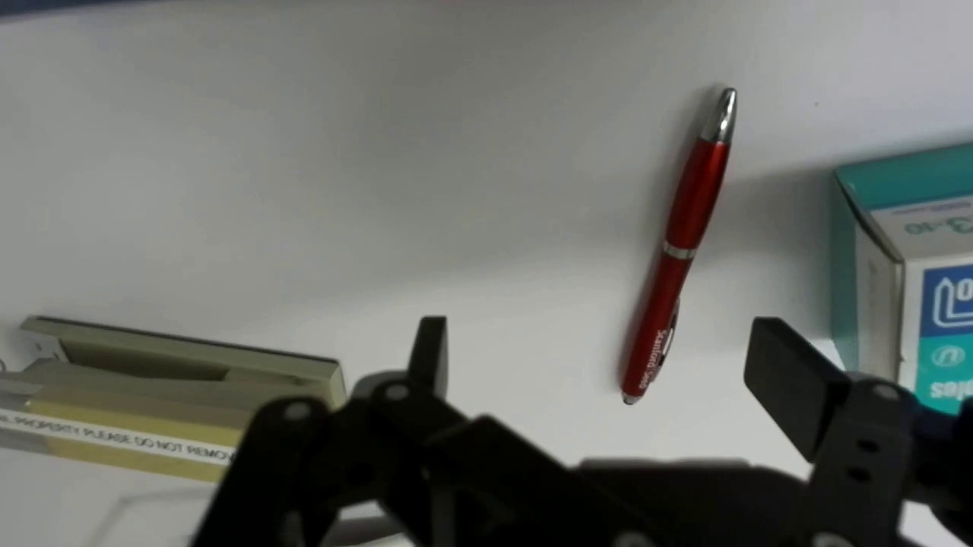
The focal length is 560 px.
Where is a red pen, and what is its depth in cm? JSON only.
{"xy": [679, 246], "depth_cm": 20.0}
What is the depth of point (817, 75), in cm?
16.8
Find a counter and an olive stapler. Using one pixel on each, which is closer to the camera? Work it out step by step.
Counter: at (364, 190), depth ≈ 22.1 cm
Olive stapler: at (152, 414), depth ≈ 24.4 cm
Compare the depths: 22.1 < 24.4
Closer: counter
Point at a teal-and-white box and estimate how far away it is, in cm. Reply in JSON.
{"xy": [916, 282], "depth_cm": 13.6}
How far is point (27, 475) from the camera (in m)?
0.40
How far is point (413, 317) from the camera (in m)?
0.25
